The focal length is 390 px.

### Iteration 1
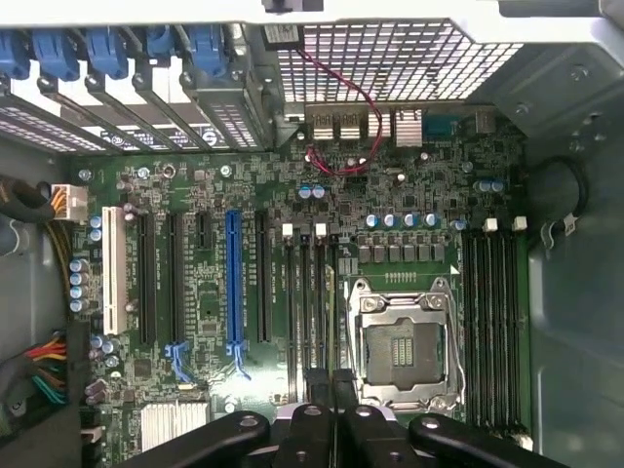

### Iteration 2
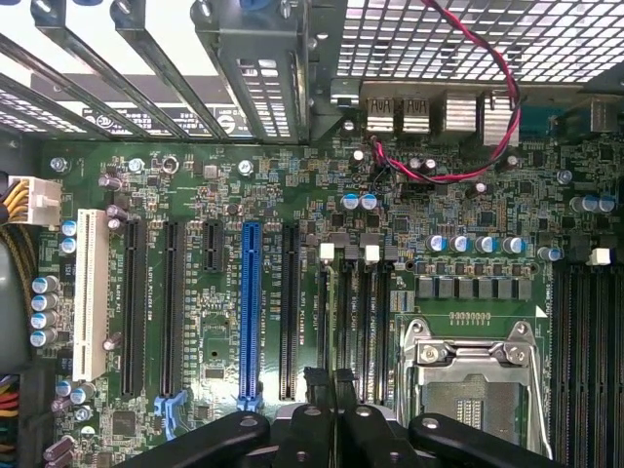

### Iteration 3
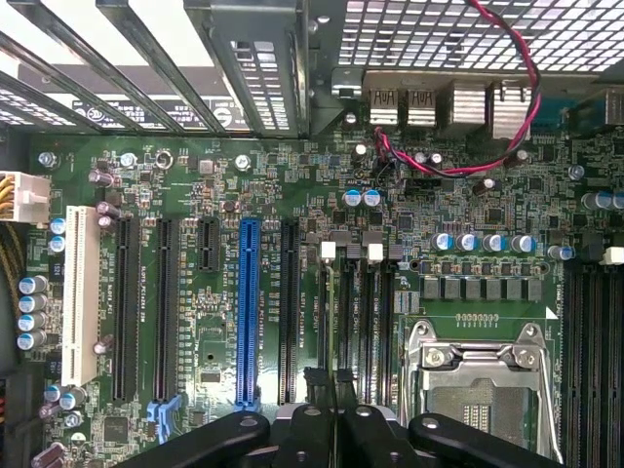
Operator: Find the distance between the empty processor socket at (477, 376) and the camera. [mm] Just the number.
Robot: 188
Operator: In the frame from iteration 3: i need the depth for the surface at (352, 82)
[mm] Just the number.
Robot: 169
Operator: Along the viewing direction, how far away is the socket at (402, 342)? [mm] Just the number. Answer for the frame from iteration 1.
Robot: 266
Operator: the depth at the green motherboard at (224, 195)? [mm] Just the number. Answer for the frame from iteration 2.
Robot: 205
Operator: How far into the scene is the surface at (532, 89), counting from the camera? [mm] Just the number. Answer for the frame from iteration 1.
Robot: 189
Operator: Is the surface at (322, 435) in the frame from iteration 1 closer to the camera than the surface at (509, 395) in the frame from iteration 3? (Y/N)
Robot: Y
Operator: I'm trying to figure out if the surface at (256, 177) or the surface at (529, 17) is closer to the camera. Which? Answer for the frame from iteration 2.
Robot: surface at (529, 17)
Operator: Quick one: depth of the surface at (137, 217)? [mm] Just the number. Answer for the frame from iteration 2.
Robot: 204
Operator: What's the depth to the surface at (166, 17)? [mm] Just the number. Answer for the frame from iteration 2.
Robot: 98
